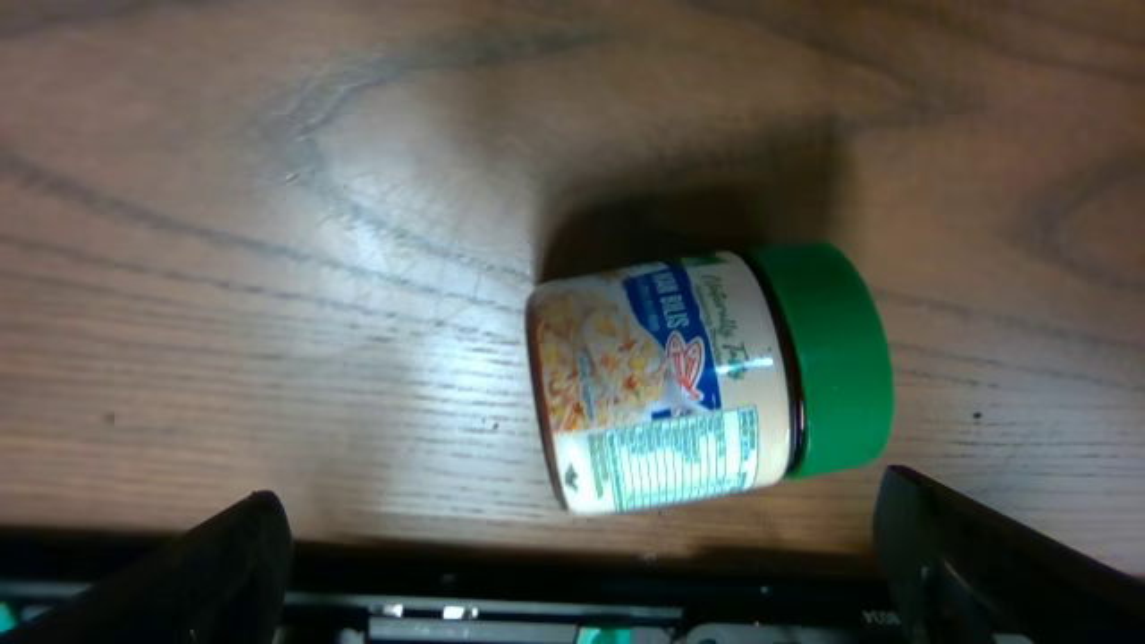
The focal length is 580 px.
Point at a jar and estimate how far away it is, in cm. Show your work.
Pixel: (709, 358)
Edges: (538, 403), (886, 348)
Size in pixels = √((886 - 538)² + (403 - 348)²) = 352 px
Real size ≈ 8.5 cm
Distance = focal length · real size / size in pixels = 580 · 8.5 / 352 = 14.0 cm
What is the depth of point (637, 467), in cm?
13.9
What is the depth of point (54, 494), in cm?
21.4
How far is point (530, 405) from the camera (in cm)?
21.1
